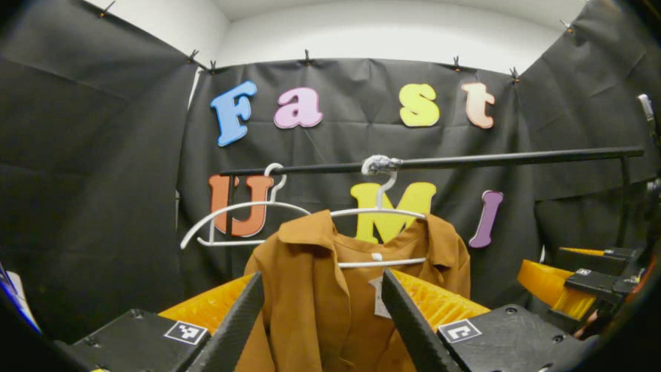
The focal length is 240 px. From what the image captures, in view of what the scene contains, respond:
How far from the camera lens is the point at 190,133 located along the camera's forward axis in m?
0.879

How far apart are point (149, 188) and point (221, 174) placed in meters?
0.489

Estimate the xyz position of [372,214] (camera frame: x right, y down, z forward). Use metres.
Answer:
(0.143, 0.113, 0.780)

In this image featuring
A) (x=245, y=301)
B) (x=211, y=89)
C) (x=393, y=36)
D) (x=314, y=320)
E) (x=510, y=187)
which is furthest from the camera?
(x=393, y=36)

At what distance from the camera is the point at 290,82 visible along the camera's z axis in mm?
888

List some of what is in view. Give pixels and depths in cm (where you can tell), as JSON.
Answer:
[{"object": "brown shirt", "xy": [341, 307], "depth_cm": 28.4}, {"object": "empty hanger", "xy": [237, 214]}, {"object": "white hanger", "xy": [378, 211]}, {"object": "black rail", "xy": [482, 159], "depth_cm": 25.3}]

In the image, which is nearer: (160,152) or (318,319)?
(318,319)

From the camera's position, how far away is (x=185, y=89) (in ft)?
2.842

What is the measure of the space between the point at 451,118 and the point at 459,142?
111 millimetres

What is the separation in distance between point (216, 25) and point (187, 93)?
120.4 centimetres

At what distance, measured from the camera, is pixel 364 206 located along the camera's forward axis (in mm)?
780

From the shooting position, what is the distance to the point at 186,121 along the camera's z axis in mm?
886

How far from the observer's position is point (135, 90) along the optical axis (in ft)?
2.024

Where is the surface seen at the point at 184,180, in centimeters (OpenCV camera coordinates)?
(-62.2, -1.3, 85.9)

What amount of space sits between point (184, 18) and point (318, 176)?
1.727 m

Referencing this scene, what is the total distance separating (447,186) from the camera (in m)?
0.751

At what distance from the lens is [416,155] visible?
77.9 cm
